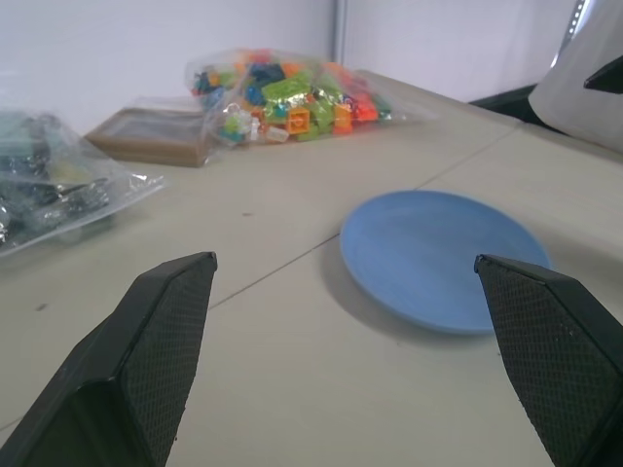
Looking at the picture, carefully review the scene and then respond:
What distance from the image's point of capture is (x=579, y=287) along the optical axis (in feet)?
0.247

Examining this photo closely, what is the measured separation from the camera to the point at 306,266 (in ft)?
1.222

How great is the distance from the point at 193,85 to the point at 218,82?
2.39 inches

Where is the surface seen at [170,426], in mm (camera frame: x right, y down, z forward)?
(-26, 35, 71)

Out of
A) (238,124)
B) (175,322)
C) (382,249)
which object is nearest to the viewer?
(175,322)

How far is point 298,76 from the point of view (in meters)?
0.628

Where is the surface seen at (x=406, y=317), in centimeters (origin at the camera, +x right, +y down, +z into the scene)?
(7.5, 6.4, 30.7)

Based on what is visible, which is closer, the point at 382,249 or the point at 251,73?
the point at 382,249

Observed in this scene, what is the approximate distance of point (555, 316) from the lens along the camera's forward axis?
0.234 ft

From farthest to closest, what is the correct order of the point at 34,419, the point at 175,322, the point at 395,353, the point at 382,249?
1. the point at 382,249
2. the point at 395,353
3. the point at 175,322
4. the point at 34,419

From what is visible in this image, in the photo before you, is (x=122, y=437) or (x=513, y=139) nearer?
(x=122, y=437)

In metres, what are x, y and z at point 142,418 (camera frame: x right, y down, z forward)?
(-0.027, 0.030, 0.062)

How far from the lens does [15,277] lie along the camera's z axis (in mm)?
346

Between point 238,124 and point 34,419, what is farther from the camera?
point 238,124

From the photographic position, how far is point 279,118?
592mm

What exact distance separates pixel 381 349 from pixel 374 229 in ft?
0.487

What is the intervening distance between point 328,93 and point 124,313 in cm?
60.7

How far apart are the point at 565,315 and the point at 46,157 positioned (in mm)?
516

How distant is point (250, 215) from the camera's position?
1.443 ft

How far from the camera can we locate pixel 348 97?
0.630 meters

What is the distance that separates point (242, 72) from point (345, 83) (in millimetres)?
173

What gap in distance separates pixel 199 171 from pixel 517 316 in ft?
1.624

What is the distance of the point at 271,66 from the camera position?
0.640 meters
